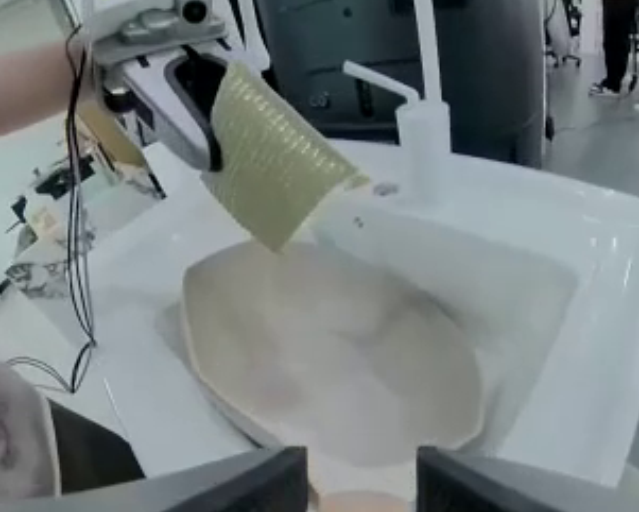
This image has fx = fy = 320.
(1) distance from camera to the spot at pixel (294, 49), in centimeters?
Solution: 60.5 cm
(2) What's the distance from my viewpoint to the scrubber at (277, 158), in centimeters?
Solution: 17.1 cm
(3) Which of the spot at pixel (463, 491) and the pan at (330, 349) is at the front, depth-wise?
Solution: The spot at pixel (463, 491)
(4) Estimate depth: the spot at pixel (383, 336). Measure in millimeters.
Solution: 382 mm
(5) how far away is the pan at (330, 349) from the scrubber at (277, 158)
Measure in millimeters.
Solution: 263 mm
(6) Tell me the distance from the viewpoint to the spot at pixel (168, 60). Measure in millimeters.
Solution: 208 mm
